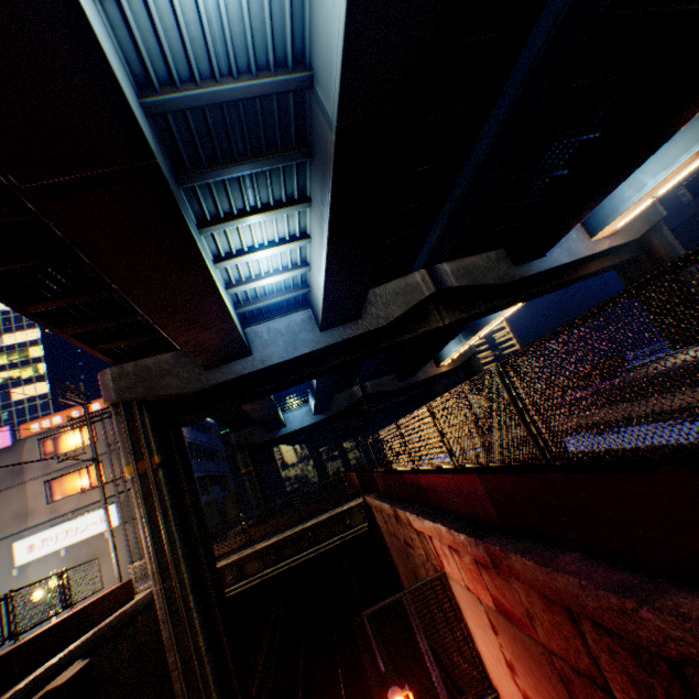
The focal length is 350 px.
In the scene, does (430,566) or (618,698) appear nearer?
(618,698)

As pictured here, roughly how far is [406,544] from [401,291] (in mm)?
11322

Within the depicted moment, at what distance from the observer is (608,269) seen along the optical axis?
22.5m

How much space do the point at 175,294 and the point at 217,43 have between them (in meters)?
5.79

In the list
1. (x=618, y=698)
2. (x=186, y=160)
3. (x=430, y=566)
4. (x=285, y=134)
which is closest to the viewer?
(x=618, y=698)

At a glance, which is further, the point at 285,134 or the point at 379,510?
the point at 379,510

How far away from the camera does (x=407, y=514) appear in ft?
29.6

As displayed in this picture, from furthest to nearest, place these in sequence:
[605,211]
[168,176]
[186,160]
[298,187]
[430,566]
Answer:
[605,211], [298,187], [430,566], [186,160], [168,176]

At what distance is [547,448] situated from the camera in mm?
3746

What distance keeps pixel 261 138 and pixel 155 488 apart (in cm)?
1322

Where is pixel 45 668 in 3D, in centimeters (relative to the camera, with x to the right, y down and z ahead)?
(-748, 786, 864)

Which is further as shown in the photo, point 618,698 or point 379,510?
point 379,510

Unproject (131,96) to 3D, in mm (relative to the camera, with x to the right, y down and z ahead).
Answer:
(-3369, -3909, 5443)

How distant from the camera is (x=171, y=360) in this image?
15.4 m

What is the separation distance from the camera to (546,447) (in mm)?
3748

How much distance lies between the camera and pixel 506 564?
4588mm

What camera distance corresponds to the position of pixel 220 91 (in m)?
6.65

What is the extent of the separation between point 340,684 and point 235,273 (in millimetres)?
18990

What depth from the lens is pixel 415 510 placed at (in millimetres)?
8714

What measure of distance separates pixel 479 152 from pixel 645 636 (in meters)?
15.4

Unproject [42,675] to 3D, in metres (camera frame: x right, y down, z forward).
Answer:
(-7.43, 7.89, 8.49)

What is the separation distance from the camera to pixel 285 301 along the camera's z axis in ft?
52.1

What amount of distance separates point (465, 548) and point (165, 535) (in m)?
12.4
